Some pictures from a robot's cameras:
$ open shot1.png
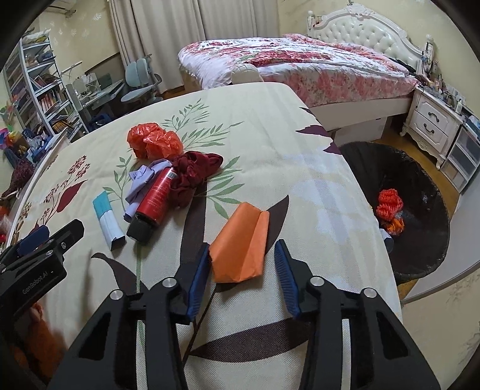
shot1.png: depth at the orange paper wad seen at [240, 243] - 4.5in
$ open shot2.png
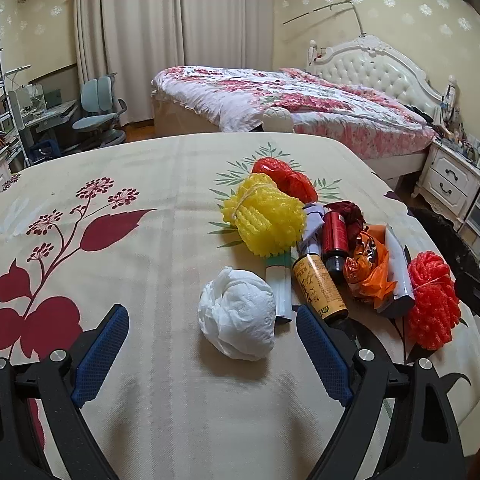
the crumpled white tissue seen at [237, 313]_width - 1.7in
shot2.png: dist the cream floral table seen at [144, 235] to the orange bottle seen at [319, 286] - 6.2in
